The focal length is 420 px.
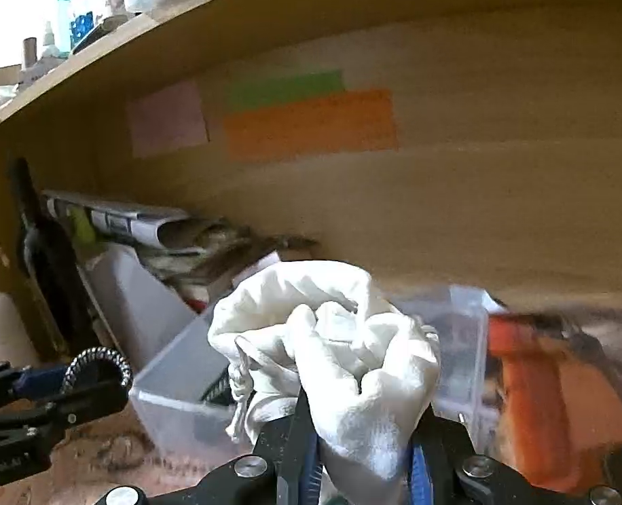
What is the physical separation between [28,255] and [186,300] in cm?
19.7

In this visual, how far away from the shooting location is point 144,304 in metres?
0.44

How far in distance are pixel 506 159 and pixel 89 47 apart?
14.99 inches

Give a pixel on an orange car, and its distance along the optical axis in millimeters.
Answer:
(561, 400), 287 millimeters

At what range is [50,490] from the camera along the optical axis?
10.92 inches

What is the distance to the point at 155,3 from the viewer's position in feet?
0.71

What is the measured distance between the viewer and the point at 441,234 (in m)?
0.42

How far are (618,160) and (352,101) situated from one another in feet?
0.90

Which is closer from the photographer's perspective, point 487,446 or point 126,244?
point 487,446

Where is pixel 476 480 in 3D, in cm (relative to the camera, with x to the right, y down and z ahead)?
(3.1, 4.4, 6.7)

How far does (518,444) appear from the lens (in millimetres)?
260

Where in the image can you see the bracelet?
(99,362)

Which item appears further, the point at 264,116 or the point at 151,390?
the point at 264,116

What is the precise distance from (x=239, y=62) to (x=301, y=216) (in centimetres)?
20.0

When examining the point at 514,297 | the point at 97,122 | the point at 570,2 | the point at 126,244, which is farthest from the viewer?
the point at 97,122

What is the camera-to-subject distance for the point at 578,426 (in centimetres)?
25.5

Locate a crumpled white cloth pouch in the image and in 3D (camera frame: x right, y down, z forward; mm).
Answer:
(337, 352), at (7, 27, 110)

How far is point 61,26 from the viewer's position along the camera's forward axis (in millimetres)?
394

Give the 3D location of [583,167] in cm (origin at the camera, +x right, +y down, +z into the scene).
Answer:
(25.5, -8.7, 33.2)

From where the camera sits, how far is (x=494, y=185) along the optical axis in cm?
38.2
